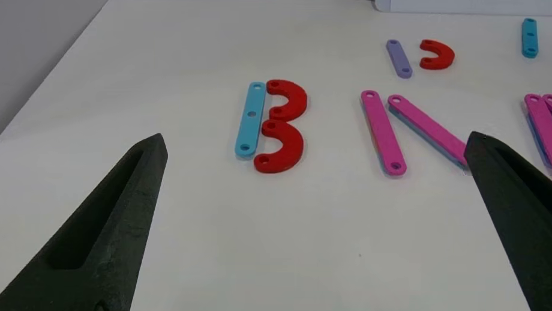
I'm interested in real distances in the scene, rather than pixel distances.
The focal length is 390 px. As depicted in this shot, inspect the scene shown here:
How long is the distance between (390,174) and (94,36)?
1.525ft

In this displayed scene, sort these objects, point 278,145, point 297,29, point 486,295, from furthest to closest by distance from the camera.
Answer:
point 297,29 > point 278,145 > point 486,295

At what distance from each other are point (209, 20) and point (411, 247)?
1.505 ft

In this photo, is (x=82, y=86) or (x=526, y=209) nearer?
(x=526, y=209)

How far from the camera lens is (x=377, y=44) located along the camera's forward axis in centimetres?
52.2

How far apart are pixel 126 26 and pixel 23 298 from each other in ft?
1.95

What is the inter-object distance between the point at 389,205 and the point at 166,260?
0.19 metres

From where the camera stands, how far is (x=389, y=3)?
1.972 ft

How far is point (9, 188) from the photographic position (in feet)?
1.18

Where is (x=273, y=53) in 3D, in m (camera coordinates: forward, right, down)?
(0.515, -0.003, -0.135)

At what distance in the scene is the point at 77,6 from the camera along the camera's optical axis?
22.55 inches

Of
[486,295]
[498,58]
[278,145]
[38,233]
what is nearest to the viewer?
[486,295]

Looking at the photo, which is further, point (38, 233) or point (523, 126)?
point (523, 126)

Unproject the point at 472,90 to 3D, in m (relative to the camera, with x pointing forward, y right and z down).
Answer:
(0.438, 0.228, -0.075)

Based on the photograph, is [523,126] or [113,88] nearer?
[523,126]

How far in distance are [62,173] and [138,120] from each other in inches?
3.64

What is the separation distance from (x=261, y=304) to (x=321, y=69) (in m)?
0.30

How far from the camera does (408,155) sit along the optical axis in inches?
14.53

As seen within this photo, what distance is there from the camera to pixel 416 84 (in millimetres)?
452

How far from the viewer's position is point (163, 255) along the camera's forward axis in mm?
302

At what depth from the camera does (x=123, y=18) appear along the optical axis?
608mm

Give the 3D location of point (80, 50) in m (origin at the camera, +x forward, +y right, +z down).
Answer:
(0.538, -0.268, -0.143)

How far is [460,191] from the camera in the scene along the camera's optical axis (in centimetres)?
33.5
